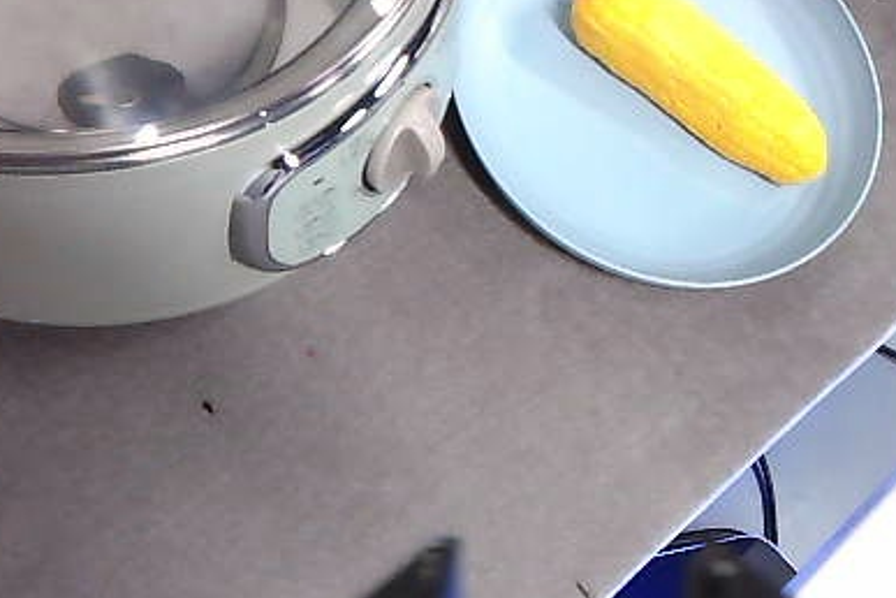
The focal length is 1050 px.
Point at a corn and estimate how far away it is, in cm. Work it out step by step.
Position in the image: (637, 22)
Edge pixels: (671, 115), (733, 37)
Span in pixels = sqrt((733 - 671)^2 + (115 - 37)^2) = 100 px
Actual span ≈ 4.2 cm
Distance from the camera = focal length * actual span / span in pixels = 1050 * 4.2 / 100 = 44.1 cm
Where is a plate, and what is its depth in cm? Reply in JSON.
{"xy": [575, 147], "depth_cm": 45.3}
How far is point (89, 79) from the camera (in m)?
0.394
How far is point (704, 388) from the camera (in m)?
0.436
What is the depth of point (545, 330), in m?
0.428
